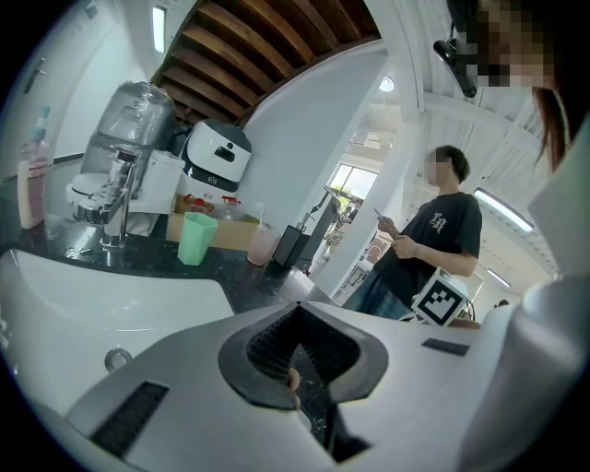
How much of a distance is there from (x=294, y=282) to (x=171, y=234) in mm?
488

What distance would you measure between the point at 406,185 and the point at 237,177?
10.703 ft

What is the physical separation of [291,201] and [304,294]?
2.064 feet

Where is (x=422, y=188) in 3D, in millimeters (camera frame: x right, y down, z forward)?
(2599, -932, 2206)

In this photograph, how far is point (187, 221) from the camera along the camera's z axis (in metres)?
0.207

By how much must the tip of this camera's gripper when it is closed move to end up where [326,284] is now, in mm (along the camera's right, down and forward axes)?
(338, 523, 1397)

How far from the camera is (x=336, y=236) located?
237.7 centimetres

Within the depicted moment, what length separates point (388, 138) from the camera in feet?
11.403

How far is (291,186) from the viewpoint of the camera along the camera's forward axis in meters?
0.887

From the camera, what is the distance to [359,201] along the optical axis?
168.48 inches

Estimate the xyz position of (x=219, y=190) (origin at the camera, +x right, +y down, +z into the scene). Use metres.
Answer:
(-0.629, -0.358, 1.035)

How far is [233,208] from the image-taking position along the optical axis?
39.81 inches

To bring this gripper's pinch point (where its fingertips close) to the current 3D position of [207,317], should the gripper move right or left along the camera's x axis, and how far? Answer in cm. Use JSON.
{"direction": "left", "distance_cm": 15.3}

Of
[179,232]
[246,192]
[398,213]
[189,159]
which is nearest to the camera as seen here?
[179,232]

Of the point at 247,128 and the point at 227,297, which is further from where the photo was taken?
the point at 247,128

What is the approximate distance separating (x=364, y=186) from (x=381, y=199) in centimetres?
368.2

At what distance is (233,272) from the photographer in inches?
11.67

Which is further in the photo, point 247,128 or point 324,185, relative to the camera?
point 247,128

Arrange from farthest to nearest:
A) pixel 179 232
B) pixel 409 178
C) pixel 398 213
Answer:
pixel 398 213 > pixel 409 178 > pixel 179 232

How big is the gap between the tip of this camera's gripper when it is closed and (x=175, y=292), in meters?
0.249

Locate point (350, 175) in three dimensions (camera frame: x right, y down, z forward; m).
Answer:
(2.058, -2.202, 4.844)

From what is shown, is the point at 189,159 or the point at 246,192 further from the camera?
the point at 246,192

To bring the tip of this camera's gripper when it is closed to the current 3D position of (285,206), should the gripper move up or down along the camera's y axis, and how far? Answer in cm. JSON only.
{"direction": "up", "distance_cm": 22.7}

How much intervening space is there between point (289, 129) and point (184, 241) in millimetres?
1238

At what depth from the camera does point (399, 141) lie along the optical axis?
121.4 cm

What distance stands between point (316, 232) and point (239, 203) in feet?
2.662

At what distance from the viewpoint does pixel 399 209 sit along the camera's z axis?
380.3 cm
